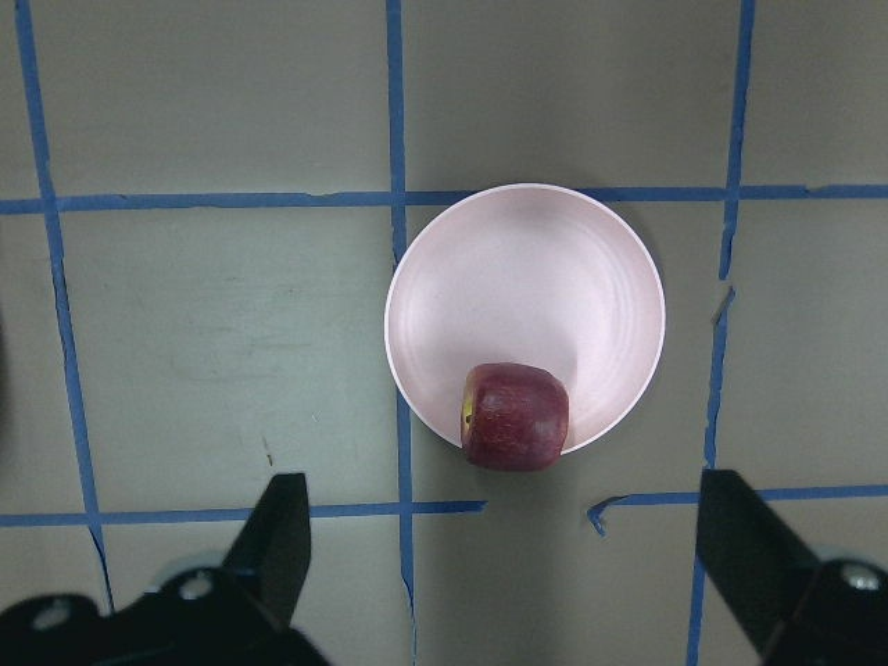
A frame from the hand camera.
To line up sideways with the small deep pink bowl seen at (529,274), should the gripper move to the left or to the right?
Right
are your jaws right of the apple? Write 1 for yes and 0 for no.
0
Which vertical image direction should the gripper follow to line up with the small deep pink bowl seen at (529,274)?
Up
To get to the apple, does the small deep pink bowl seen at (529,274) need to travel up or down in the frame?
Down
